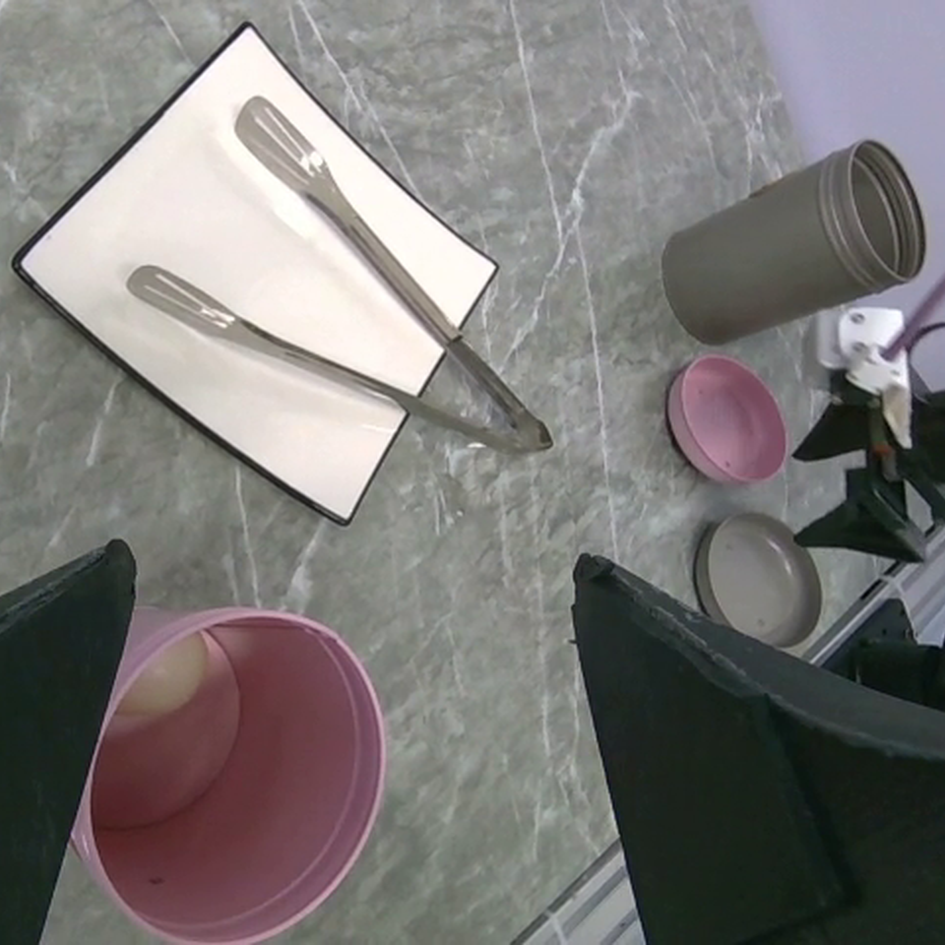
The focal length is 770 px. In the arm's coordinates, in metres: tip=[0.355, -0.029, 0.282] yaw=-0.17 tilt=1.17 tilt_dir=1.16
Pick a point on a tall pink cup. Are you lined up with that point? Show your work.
Tall pink cup: pixel (288, 829)
Going straight down, the gripper lands at: (98, 615)
Error right in the image ≈ 0.061 m
Error up in the image ≈ -0.085 m
Image right, in the arm's axes = (cos(yaw), sin(yaw)) = (cos(-0.17), sin(-0.17)) = (0.986, -0.169)
Image up, in the arm's axes = (-sin(yaw), cos(yaw)) = (0.169, 0.986)
Move = error right × image right + error up × image up = 0.061 × (0.986, -0.169) + (-0.085) × (0.169, 0.986) = (0.046, -0.094) m
Goal = tip + move = (0.355, -0.029) + (0.046, -0.094) = (0.401, -0.123) m
Distance to move = √(0.046² + (-0.094)²) = 0.105 m
Lined up (within 0.02 m)? 0.105 ≥ 0.02, so no
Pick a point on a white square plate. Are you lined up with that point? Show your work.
White square plate: pixel (178, 219)
Going straight down, the gripper lands at: (98, 615)
Error right in the image ≈ 0.019 m
Error up in the image ≈ 0.211 m
Image right, in the arm's axes = (cos(yaw), sin(yaw)) = (cos(-0.17), sin(-0.17)) = (0.986, -0.169)
Image up, in the arm's axes = (-sin(yaw), cos(yaw)) = (0.169, 0.986)
Move = error right × image right + error up × image up = 0.019 × (0.986, -0.169) + 0.211 × (0.169, 0.986) = (0.054, 0.205) m
Goal = tip + move = (0.355, -0.029) + (0.054, 0.205) = (0.409, 0.176) m
Distance to move = √(0.054² + 0.205²) = 0.212 m
Lined up (within 0.02 m)? 0.212 ≥ 0.02, so no
